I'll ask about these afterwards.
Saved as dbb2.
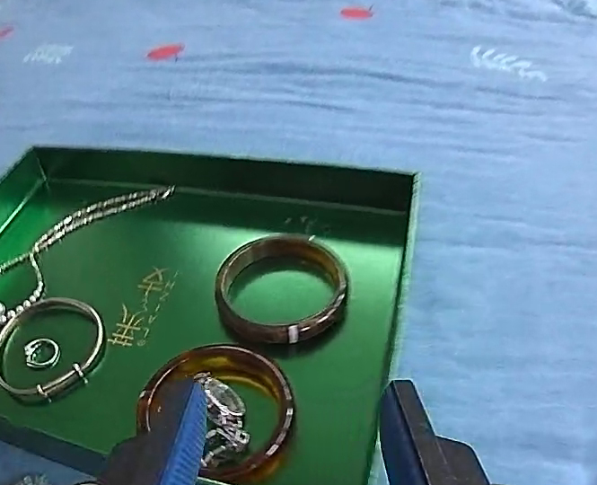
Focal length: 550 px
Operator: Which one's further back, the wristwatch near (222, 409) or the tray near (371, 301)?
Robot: the tray
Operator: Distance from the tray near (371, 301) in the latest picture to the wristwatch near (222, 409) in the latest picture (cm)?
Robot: 10.8 cm
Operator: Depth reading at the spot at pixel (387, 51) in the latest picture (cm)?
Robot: 57.9 cm
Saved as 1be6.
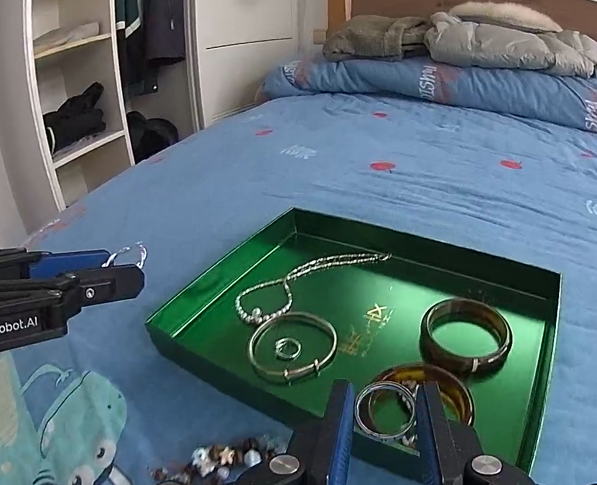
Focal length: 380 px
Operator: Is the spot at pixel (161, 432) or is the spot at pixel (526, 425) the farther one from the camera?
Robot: the spot at pixel (161, 432)
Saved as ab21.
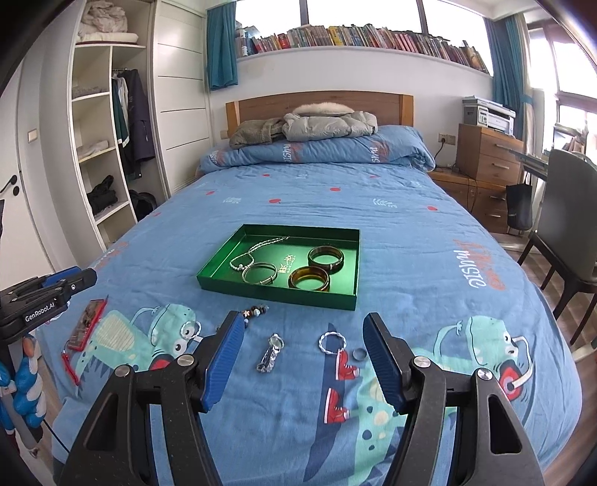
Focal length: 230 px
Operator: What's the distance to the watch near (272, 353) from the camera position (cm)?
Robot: 30.2 cm
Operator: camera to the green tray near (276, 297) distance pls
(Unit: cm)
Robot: 38.3 cm
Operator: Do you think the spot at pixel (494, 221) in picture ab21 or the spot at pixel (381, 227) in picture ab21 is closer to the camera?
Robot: the spot at pixel (381, 227) in picture ab21
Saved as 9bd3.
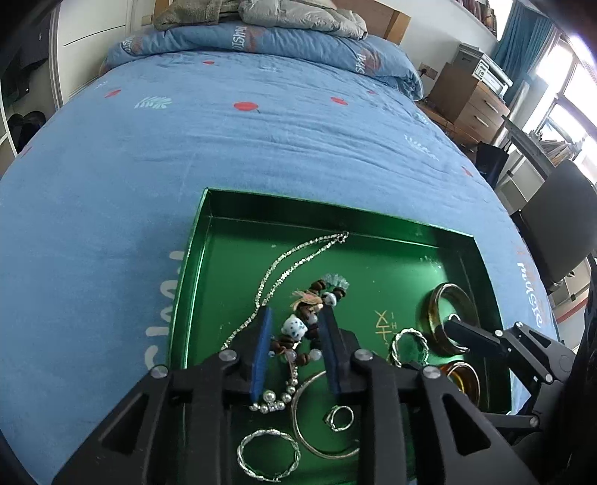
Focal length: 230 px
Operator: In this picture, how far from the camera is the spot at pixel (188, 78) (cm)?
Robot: 38.8 cm
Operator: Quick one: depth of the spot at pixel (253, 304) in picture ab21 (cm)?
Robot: 39.0 cm
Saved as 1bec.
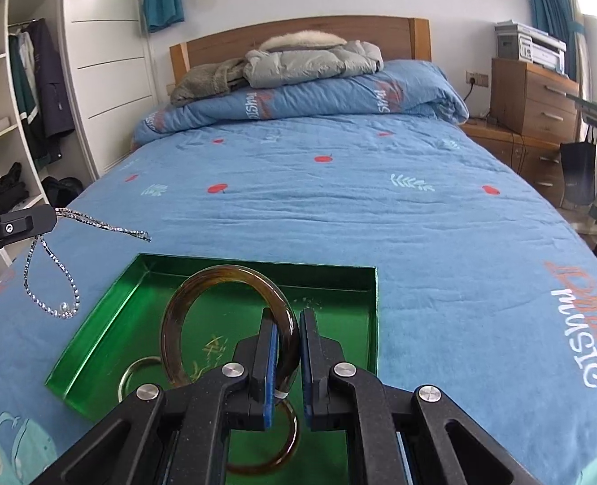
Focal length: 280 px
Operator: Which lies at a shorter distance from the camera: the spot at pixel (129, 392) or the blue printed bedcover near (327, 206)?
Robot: the spot at pixel (129, 392)
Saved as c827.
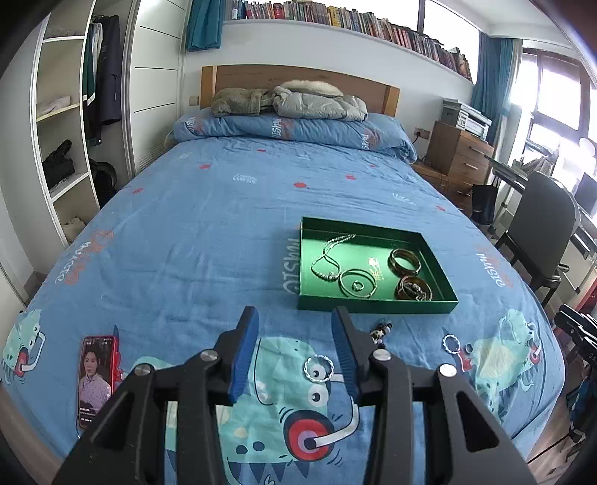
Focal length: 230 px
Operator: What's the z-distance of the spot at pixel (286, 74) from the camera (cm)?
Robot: 133.4 cm
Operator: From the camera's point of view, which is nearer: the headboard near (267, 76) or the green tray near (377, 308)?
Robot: the green tray
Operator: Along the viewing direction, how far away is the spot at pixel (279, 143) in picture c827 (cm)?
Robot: 114.4 cm
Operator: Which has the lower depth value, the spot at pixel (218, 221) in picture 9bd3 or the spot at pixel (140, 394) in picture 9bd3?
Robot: the spot at pixel (140, 394) in picture 9bd3
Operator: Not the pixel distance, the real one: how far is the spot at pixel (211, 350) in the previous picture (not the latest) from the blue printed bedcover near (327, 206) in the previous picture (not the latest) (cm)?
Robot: 28.9 cm
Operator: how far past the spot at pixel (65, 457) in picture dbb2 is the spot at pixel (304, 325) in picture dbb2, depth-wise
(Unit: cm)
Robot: 5.3 cm
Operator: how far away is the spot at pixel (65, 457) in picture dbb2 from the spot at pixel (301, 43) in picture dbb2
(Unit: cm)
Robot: 50.7 cm
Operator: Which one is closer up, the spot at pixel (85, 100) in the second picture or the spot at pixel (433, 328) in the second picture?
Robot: the spot at pixel (433, 328) in the second picture
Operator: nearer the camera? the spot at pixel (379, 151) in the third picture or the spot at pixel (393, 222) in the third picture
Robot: the spot at pixel (393, 222) in the third picture
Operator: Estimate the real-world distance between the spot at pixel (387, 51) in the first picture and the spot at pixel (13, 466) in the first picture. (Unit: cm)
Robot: 52.9 cm
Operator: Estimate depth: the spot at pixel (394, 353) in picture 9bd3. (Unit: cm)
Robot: 15.8 cm
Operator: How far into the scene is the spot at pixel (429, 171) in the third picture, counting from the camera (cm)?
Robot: 140.9 cm
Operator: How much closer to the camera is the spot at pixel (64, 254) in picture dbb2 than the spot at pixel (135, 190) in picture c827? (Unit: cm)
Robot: 28.3 cm
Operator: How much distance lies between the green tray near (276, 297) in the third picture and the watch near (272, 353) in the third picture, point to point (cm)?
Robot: 10.6 cm
